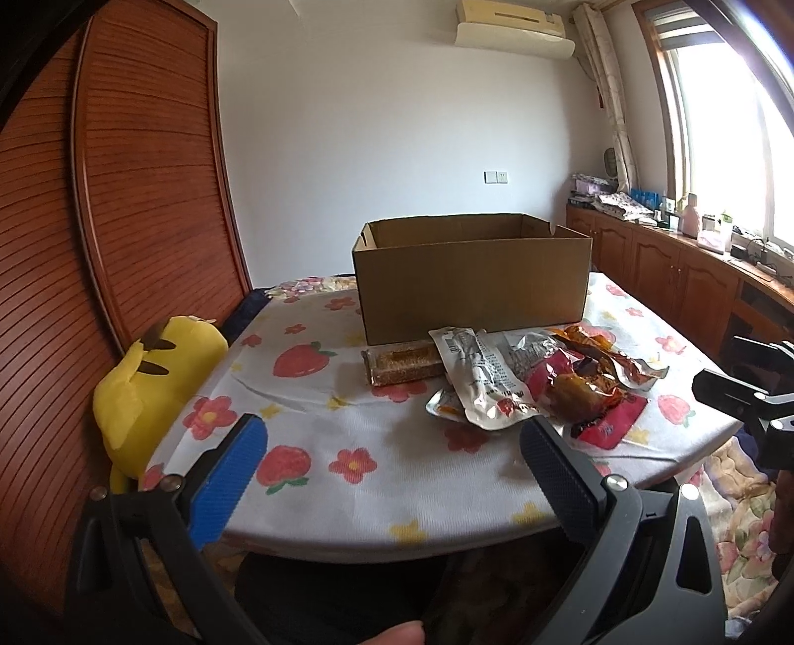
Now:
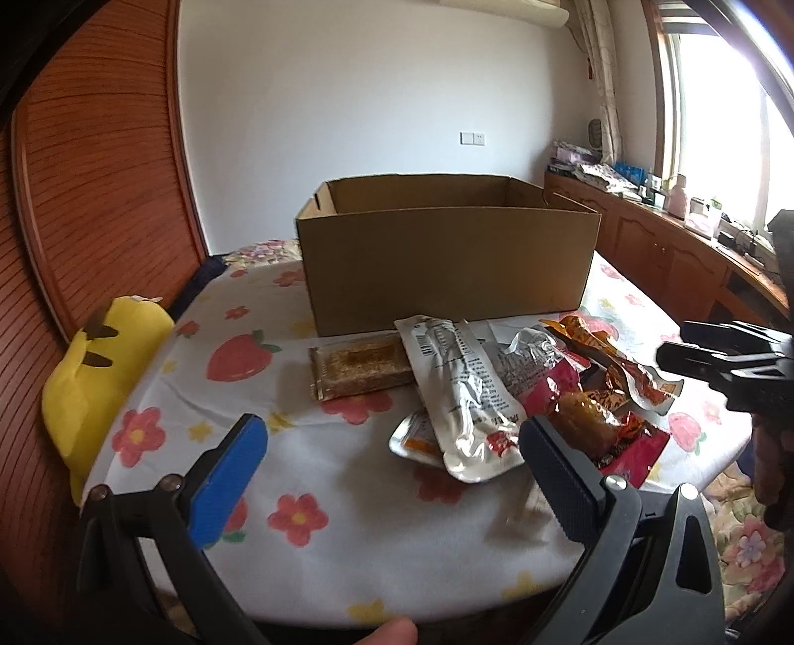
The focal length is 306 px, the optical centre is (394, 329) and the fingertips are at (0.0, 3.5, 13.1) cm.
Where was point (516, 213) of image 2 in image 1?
[522, 243]
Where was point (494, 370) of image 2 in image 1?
[506, 363]
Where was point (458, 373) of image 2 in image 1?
[476, 360]
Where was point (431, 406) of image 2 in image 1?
[456, 383]
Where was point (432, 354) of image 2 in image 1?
[457, 351]
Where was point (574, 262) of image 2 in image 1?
[572, 280]
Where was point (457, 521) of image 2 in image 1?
[476, 464]
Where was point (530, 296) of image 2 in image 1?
[537, 310]
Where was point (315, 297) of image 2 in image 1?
[366, 312]
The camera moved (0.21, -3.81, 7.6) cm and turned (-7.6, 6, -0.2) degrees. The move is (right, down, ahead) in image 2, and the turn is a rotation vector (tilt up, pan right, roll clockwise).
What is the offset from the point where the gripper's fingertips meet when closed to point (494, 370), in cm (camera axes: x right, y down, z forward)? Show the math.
Match in image 1: (506, 363)
Lens distortion: small
Without the rotation = (506, 363) rotated by (7.6, -6, 0.2) degrees = (470, 322)
Shift in y = 322 - 370 = -48 px
Pixels from centre = 322 - 329 = -7 px
Depth = (focal length · move down - pixels from centre · move ahead) / shift = (306 · (-3.81) - (-7) · 7.6) / (-48) = (-1165.86 - (-53.2)) / (-48) = -1112.66 / (-48) = 23.2 cm
Right of the camera ≈ 7.9 cm
Down from the camera ≈ 3.3 cm
Offset = (right, down, depth) - fingertips = (7.9, 3.3, 23.2) - (0.0, 3.5, 13.1) = (7.9, -0.2, 10.1) cm
Is that point where the fingertips would close? no
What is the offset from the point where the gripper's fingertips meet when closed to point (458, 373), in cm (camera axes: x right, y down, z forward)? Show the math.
Match in image 1: (476, 360)
Lens distortion: small
Without the rotation = (476, 360) rotated by (7.6, -6, 0.2) degrees = (442, 319)
Shift in y = 319 - 373 = -54 px
Pixels from centre = 319 - 329 = -10 px
Depth = (focal length · move down - pixels from centre · move ahead) / shift = (306 · (-3.81) - (-10) · 7.6) / (-54) = (-1165.86 - (-76)) / (-54) = -1089.86 / (-54) = 20.2 cm
Right of the camera = (x - centre x) · depth / focal length = (458 - 394) · 20.2 / 306 = 4.2 cm
Down from the camera = (y - centre y) · depth / focal length = (373 - 329) · 20.2 / 306 = 2.9 cm
Offset = (right, down, depth) - fingertips = (4.2, 2.9, 20.2) - (0.0, 3.5, 13.1) = (4.2, -0.6, 7.1) cm
Is that point where the fingertips would close? no
